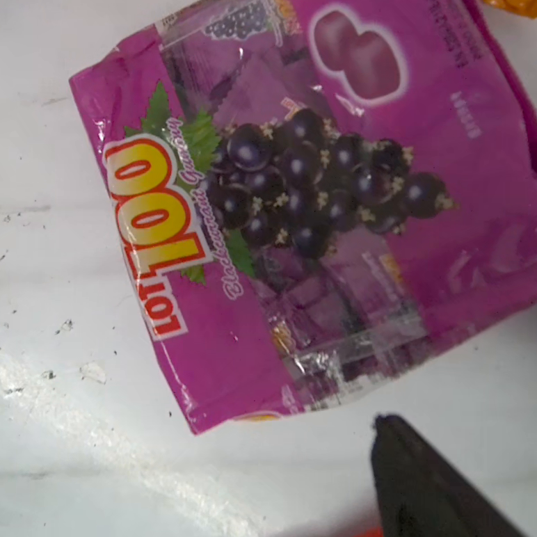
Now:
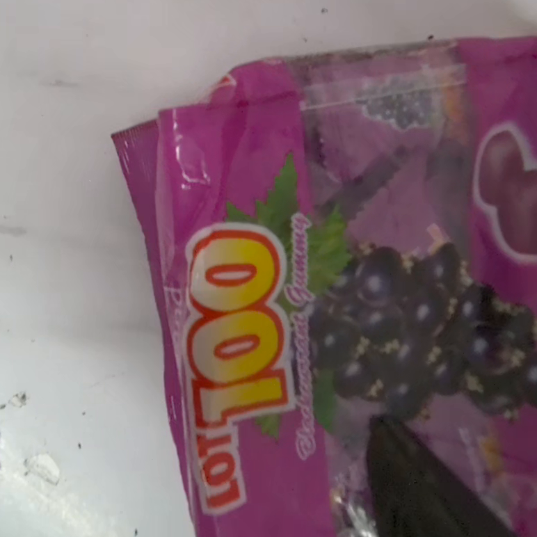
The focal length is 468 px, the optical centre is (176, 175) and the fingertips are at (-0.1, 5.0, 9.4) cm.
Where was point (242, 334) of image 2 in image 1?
[152, 209]
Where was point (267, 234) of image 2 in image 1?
[151, 137]
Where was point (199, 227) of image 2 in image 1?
[104, 145]
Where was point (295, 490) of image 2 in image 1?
[231, 322]
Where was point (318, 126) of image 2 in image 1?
[174, 56]
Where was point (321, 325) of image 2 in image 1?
[217, 195]
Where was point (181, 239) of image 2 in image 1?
[101, 159]
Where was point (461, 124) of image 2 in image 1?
[294, 19]
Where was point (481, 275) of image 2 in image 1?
[346, 127]
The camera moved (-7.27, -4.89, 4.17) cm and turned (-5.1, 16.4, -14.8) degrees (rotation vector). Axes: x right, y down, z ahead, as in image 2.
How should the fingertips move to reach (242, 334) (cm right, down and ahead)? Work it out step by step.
In image 1: (152, 209)
Lens distortion: small
Corrected for the turn = (152, 209) rotated by (5.1, -16.4, 14.8) degrees = (10, 143)
Disparity in x = 10 − 242 = -232 px
Pixels from centre = 10 − 176 = -166 px
Depth = (focal length × move right − pixels from centre × move ahead) / disparity = (468 × (-7.27) − (-166) × 4.17) / (-232) = (-3402.36 − (-692.22)) / (-232) = -2710.14 / (-232) = 11.7 cm
Right of the camera ≈ 1.7 cm
Down from the camera ≈ 3.7 cm
Offset = (right, down, depth) − fingertips = (1.7, 3.7, 11.7) − (-0.1, 5.0, 9.4) = (1.8, -1.3, 2.3) cm
Would the fingertips close on that exact spot? no
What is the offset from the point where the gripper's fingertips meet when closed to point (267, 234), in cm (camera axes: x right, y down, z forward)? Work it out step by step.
In image 1: (151, 137)
Lens distortion: small
Corrected for the turn = (151, 137) rotated by (5.1, -16.4, 14.8) degrees = (28, 68)
Disparity in x = 28 − 267 = -239 px
Pixels from centre = 28 − 176 = -148 px
Depth = (focal length × move right − pixels from centre × move ahead) / disparity = (468 × (-7.27) − (-148) × 4.17) / (-239) = (-3402.36 − (-617.16)) / (-239) = -2785.2 / (-239) = 11.7 cm
Right of the camera ≈ 2.3 cm
Down from the camera ≈ 1.3 cm
Offset = (right, down, depth) − fingertips = (2.3, 1.3, 11.7) − (-0.1, 5.0, 9.4) = (2.4, -3.7, 2.3) cm
Would the fingertips close on that exact spot? no
